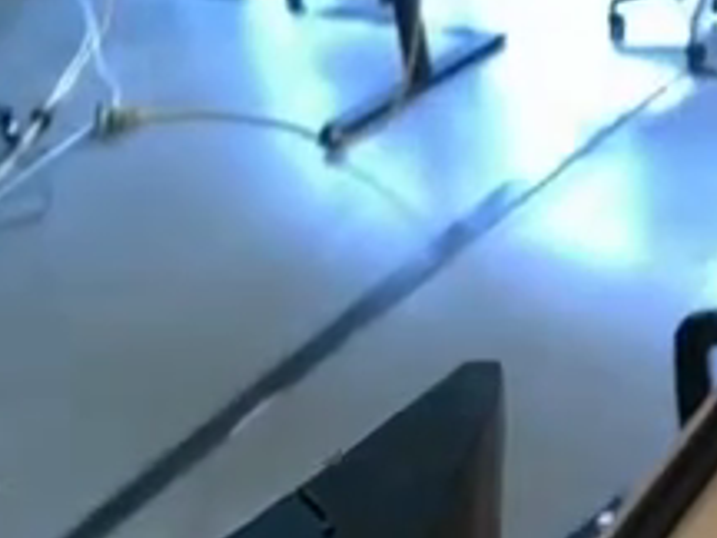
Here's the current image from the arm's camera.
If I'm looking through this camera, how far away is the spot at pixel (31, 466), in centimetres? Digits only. 222.5
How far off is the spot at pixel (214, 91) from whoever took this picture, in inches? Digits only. 142.4
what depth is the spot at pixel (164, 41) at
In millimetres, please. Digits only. 4097
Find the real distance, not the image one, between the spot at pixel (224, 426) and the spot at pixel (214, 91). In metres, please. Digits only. 1.680
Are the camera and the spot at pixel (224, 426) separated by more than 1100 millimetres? Yes
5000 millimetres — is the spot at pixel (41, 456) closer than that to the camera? Yes
